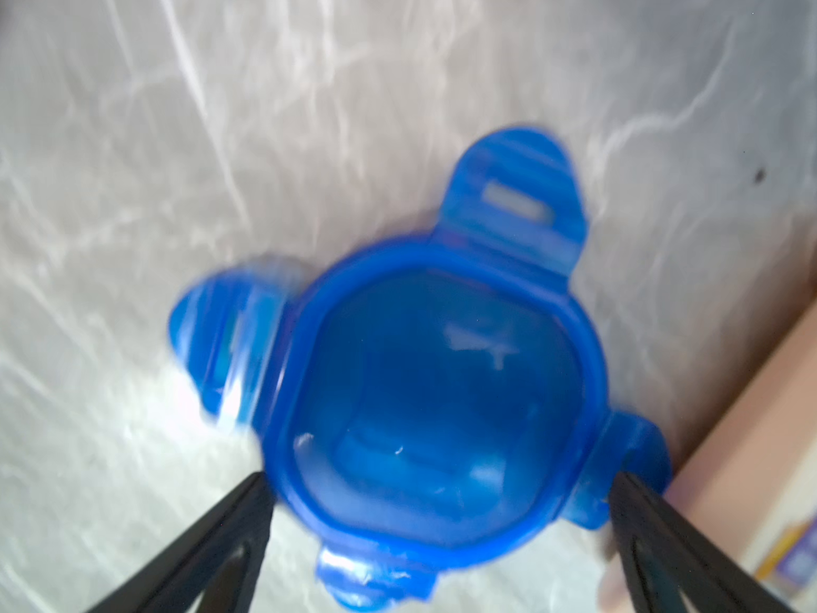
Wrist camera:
Query: Relative to the gripper's current aim, how far over and up or down is the blue lid at (439,398)?
(a) 0.1 centimetres to the left, 2.4 centimetres up
(b) 0.1 centimetres to the left, 2.4 centimetres down
Result: a
Query: How far forward is the blue lid at (439,398), measured from the fingertips along where the gripper points? Answer in cm.
Result: 0.6 centimetres.
